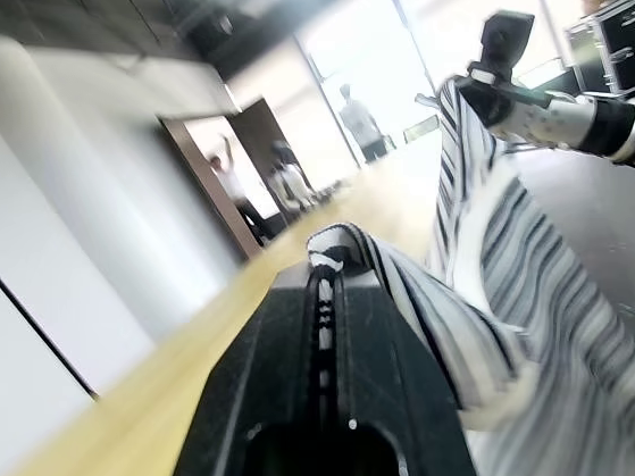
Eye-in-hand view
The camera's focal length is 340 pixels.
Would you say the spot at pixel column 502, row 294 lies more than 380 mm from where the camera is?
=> Nope.
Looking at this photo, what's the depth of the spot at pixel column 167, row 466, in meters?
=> Approximately 0.570 m.
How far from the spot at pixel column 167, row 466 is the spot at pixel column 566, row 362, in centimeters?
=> Estimated: 62.4 cm.
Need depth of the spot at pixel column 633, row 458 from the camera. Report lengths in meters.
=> I'd estimate 0.186 m.
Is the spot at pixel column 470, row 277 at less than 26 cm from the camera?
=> Yep.
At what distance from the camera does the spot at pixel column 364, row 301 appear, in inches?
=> 2.8 in or so.
